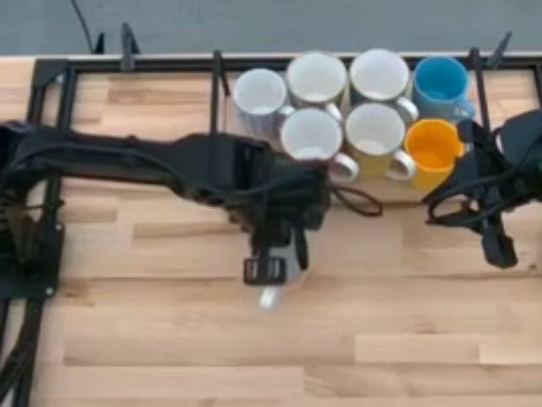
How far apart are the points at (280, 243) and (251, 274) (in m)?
0.055
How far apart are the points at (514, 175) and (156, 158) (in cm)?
39.9
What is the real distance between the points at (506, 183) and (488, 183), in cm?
3.0
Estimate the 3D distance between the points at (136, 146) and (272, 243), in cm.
24.9
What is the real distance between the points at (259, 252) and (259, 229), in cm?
3.5
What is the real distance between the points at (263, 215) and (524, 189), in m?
0.305
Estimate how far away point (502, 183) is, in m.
0.718
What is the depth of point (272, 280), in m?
0.810
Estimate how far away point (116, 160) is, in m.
0.670
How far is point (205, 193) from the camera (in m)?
0.688
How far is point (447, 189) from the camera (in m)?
0.808
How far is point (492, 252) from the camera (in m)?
0.723
